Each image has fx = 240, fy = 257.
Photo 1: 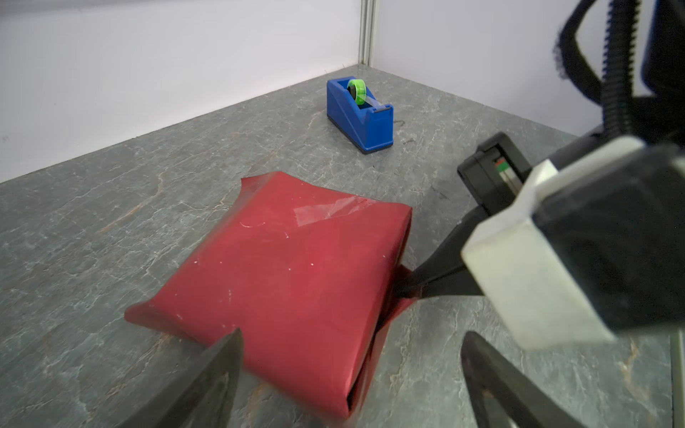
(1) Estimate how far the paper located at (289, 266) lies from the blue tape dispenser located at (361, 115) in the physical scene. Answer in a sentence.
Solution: distance from the blue tape dispenser located at (361, 115) to the paper located at (289, 266) is roughly 0.303 meters
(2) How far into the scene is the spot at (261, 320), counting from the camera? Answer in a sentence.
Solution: Relative to the camera, the spot at (261, 320) sits at a depth of 0.139 meters.
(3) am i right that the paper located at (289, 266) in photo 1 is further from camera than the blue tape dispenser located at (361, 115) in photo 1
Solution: Nope
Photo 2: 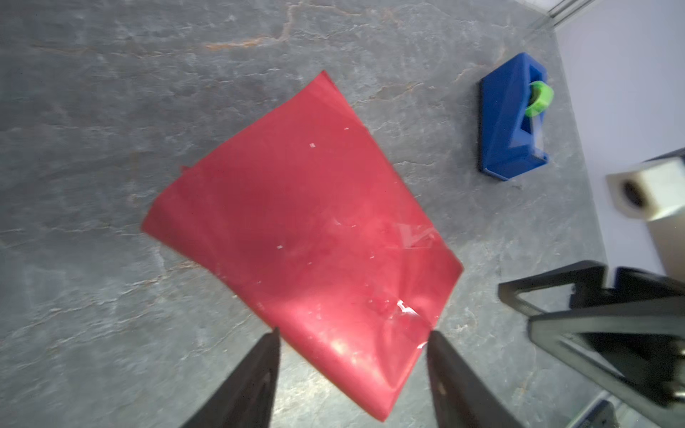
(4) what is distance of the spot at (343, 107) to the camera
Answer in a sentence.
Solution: The picture puts the spot at (343, 107) at a depth of 0.181 meters.
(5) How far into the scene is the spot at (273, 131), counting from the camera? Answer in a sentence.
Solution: From the lens, the spot at (273, 131) is about 0.161 meters away.
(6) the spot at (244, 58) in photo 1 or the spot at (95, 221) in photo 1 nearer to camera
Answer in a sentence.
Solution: Looking at the spot at (244, 58) in photo 1 and the spot at (95, 221) in photo 1, the camera sits closer to the spot at (95, 221) in photo 1.
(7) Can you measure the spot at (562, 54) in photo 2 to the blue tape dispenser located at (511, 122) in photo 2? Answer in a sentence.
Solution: A string stretched from the spot at (562, 54) in photo 2 to the blue tape dispenser located at (511, 122) in photo 2 would measure 0.440 meters.
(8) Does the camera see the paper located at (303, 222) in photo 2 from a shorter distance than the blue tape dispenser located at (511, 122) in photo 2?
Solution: Yep
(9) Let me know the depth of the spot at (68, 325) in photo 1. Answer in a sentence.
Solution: In camera coordinates, the spot at (68, 325) in photo 1 has a depth of 0.215 meters.
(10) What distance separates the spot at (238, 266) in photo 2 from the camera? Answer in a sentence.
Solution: The spot at (238, 266) in photo 2 lies at roughly 0.145 meters from the camera.
